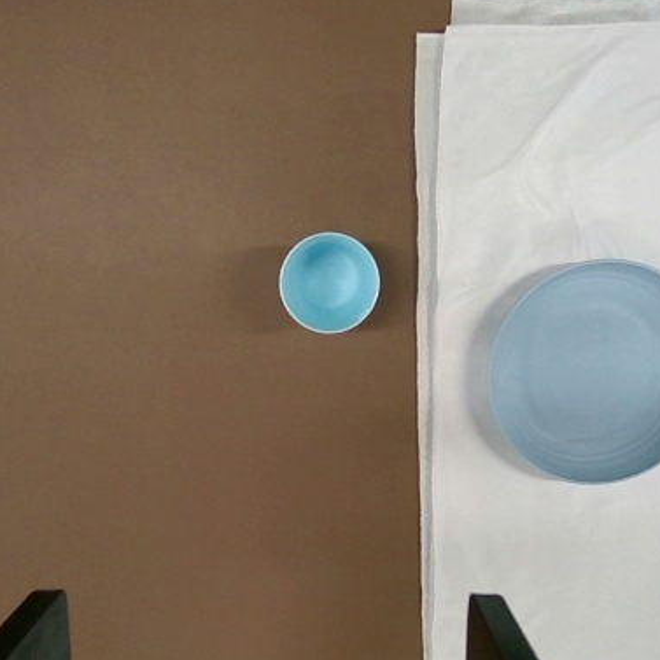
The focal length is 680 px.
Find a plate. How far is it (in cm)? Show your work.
Location: (603, 352)
Endpoints: (602, 261), (602, 482)
Span in pixels = 482 - 261 = 221 px
Real span ≈ 19.4 cm
Depth = focal length × real span / span in pixels = 680 × 19.4 / 221 = 59.7 cm
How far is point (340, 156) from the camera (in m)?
0.579
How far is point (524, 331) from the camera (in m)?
0.593
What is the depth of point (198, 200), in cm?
58.7
